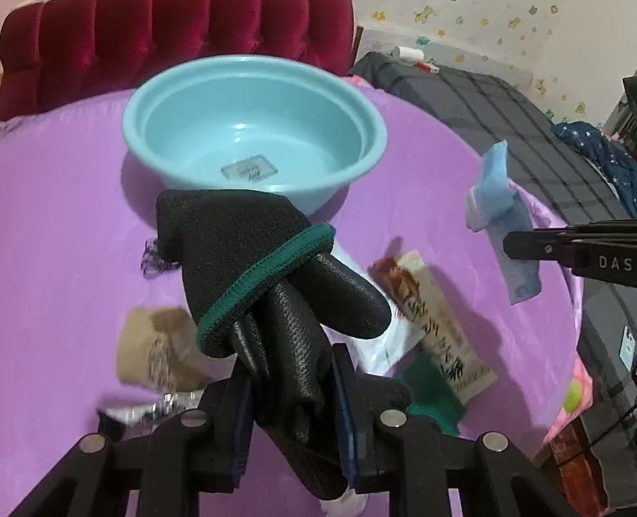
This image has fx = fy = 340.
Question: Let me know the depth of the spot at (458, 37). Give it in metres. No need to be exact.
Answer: 1.40 m

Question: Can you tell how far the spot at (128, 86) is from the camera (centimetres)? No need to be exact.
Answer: 85 cm

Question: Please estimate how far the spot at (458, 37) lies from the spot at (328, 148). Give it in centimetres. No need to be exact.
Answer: 160 cm

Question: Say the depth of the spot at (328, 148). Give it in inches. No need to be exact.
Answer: 16 in

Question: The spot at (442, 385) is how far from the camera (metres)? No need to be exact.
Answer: 0.26 m

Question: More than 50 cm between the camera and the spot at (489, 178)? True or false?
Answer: false

